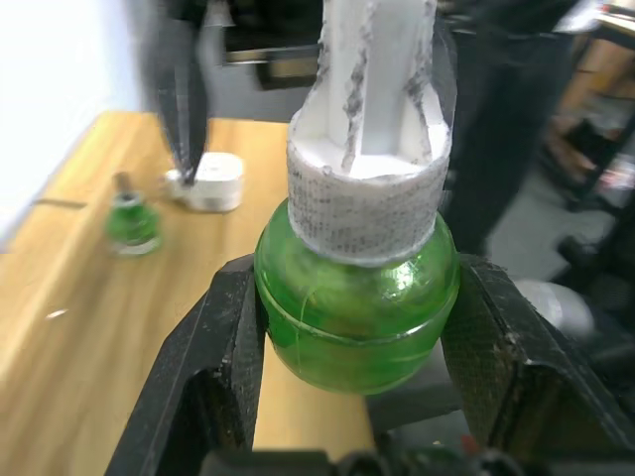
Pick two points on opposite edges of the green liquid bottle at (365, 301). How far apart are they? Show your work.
True span ≈ 3.6 cm
Edges: (259, 292), (450, 309)
Span in pixels = √((450 - 259)² + (309 - 292)²) = 192 px
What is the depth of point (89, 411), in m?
0.229
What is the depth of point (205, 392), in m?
0.061
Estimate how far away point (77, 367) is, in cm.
24.8
